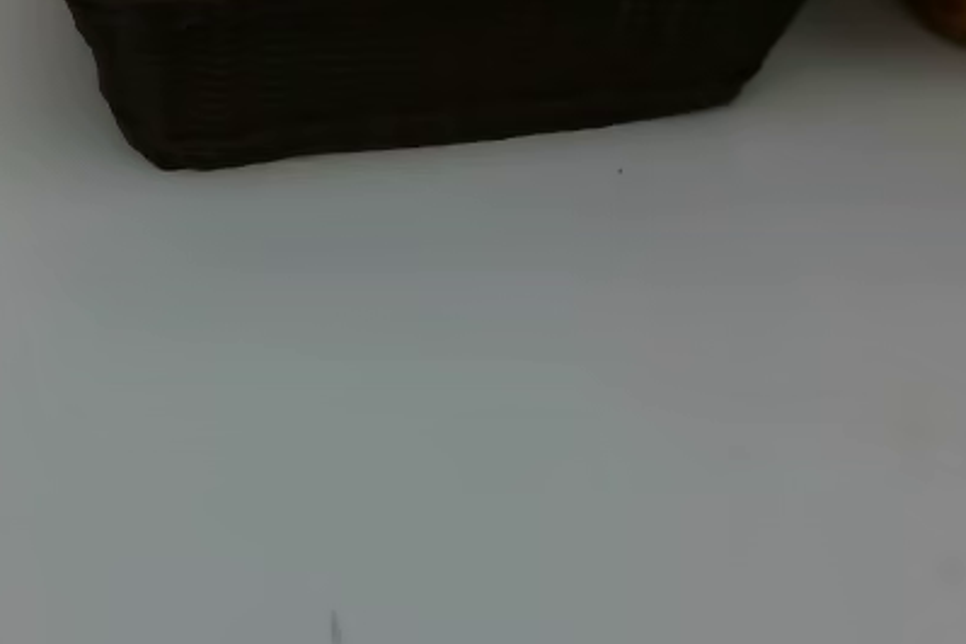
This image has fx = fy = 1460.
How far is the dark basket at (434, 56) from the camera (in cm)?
51.6
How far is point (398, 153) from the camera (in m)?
0.550
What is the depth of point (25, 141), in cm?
54.7
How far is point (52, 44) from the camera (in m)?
0.581
